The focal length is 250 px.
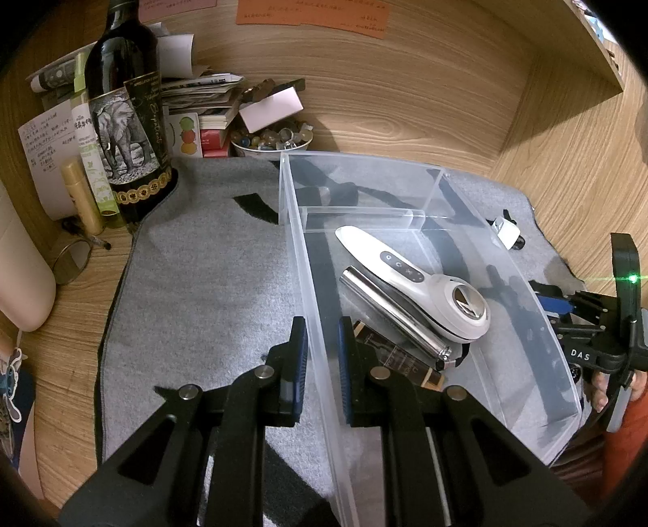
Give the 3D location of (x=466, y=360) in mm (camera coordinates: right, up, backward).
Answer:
(117, -80, -168)

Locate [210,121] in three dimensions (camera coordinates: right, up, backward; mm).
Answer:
(-121, 151, -216)

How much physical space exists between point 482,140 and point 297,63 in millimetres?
378

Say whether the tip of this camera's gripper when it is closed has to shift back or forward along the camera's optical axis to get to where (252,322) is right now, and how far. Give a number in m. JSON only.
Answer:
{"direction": "forward", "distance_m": 0.038}

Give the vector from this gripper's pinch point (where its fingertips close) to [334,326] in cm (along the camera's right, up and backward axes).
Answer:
(0.8, -1.2, -4.5)

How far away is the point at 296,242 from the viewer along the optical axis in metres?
0.128

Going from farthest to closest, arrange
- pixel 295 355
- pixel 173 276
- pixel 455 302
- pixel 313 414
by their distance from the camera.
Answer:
1. pixel 173 276
2. pixel 455 302
3. pixel 313 414
4. pixel 295 355

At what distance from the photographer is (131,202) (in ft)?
0.568

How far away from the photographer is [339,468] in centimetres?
6.2

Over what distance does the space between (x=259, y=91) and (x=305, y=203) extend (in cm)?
14.8

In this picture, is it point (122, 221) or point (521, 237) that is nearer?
point (122, 221)

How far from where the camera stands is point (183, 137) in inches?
8.53

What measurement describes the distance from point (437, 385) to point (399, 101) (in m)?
0.388

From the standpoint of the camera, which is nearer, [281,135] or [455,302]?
[455,302]

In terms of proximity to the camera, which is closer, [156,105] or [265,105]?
[156,105]

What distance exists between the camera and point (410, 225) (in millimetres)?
258

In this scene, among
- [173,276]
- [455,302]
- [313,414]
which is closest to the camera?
[313,414]

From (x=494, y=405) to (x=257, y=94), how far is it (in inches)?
14.94

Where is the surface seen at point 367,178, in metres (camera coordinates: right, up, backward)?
(0.040, 0.075, -0.214)

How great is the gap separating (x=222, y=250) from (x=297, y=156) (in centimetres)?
10.1

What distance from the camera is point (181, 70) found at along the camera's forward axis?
0.165 metres

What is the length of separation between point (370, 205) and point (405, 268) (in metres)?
0.079

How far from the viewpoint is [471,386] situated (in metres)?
0.154

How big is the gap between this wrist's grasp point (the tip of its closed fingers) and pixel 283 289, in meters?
0.069

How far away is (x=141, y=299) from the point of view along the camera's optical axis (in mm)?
161

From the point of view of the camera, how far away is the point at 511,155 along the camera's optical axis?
370 mm

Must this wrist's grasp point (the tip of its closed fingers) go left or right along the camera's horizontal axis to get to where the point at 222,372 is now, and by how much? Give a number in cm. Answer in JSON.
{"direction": "left", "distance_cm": 6.5}
